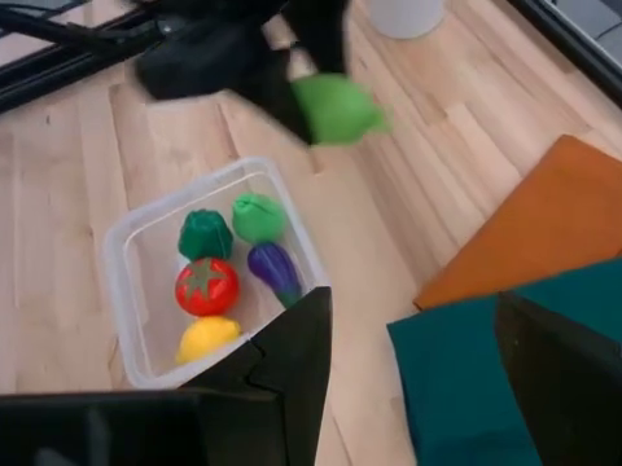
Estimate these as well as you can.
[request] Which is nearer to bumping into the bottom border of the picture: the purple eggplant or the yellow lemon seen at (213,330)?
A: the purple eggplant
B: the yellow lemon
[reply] B
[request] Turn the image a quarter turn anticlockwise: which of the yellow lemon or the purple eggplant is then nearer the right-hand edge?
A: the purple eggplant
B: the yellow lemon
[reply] B
